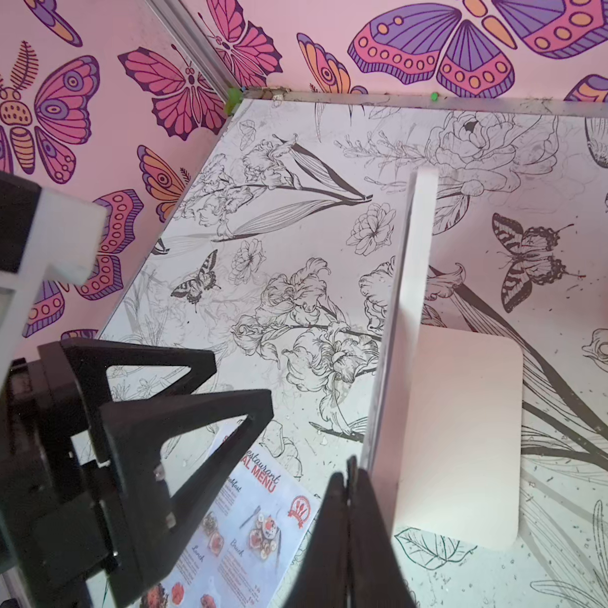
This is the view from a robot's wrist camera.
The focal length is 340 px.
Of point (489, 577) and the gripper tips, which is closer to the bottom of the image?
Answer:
point (489, 577)
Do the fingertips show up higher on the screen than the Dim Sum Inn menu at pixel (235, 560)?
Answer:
yes
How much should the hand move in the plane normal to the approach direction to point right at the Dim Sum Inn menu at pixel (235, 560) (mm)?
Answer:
left: 106 mm; down: 263 mm
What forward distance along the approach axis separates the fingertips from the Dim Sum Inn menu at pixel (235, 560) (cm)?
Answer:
12.2 cm
